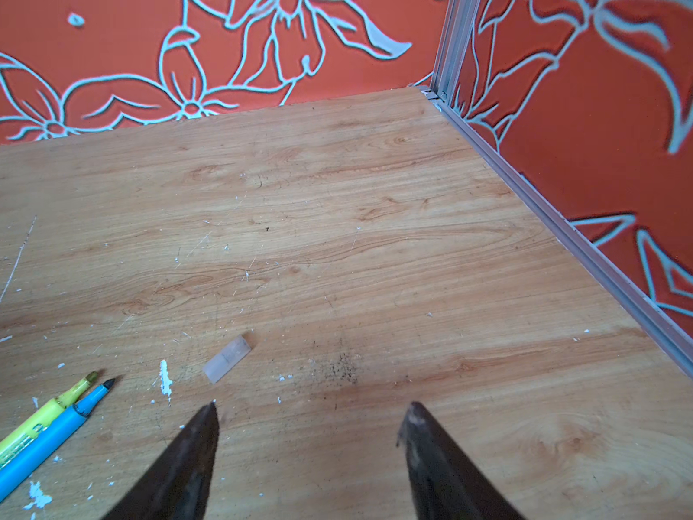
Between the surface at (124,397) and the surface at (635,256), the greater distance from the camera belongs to the surface at (635,256).
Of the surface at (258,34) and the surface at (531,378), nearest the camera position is the surface at (531,378).
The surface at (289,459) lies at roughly 19 centimetres from the camera.
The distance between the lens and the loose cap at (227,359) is 22 centimetres.
